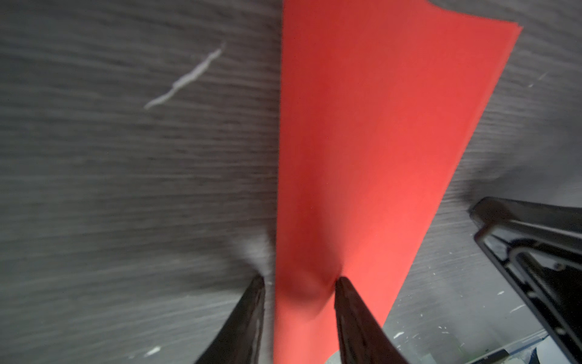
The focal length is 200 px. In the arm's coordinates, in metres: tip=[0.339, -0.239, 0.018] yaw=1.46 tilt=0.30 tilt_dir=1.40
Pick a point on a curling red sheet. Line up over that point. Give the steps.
Curling red sheet: pixel (366, 182)
Where the gripper would land: (294, 288)
Offset right in the picture ≈ 0.030 m
Offset up in the picture ≈ 0.050 m
Picture right, in the arm's axes = (cos(yaw), sin(yaw)) = (cos(1.46), sin(1.46)) = (0.111, 0.994)
Picture up, in the arm's axes = (-sin(yaw), cos(yaw)) = (-0.994, 0.111)
Move = offset right × picture right + offset up × picture up = 0.030 × (0.111, 0.994) + 0.050 × (-0.994, 0.111) = (-0.046, 0.035) m
Goal = tip + move = (0.339, -0.239) + (-0.046, 0.035) = (0.293, -0.204) m
Length of the move = √((-0.046)² + 0.035²) = 0.058 m
Lined up already (within 0.02 m)? 0.058 ≥ 0.02, so no
